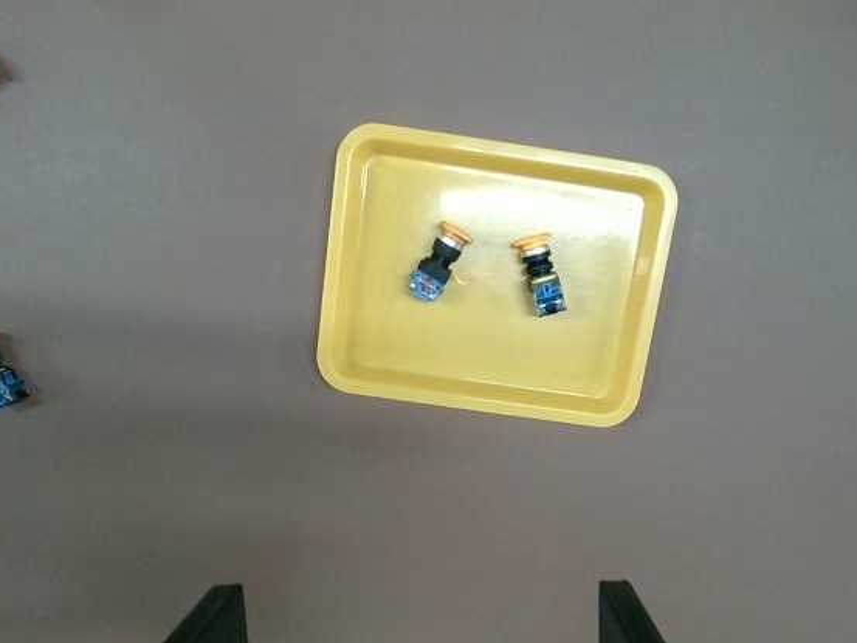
The yellow tray width (m)?
=> 0.339 meters
distance from camera to the yellow tray (m)?
=> 0.639 meters
